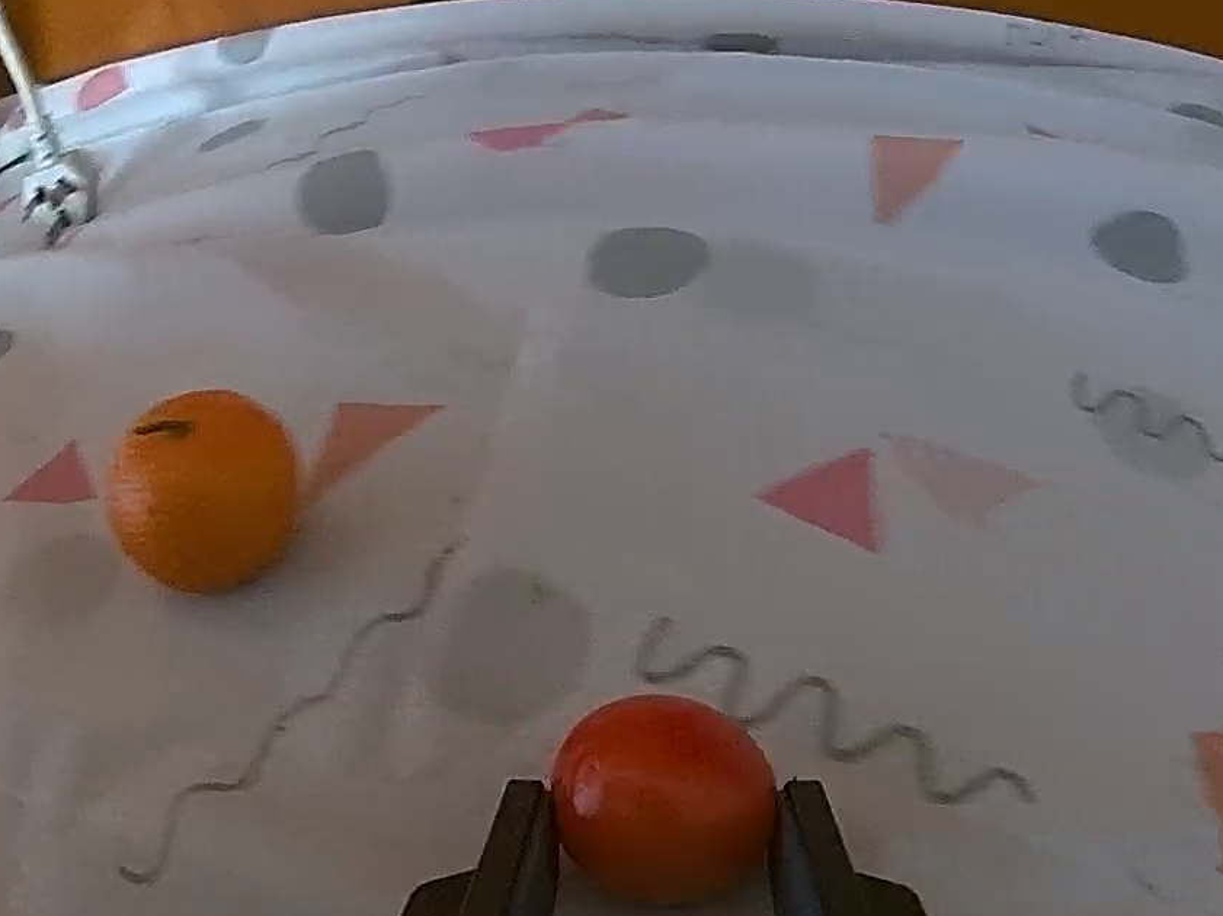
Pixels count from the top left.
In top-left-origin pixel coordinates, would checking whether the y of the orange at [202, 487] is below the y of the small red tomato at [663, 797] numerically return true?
yes
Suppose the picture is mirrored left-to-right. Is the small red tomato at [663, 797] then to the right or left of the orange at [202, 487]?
left
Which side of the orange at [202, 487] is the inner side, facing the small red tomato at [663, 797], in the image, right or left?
right
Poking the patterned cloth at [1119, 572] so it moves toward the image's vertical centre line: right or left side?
right
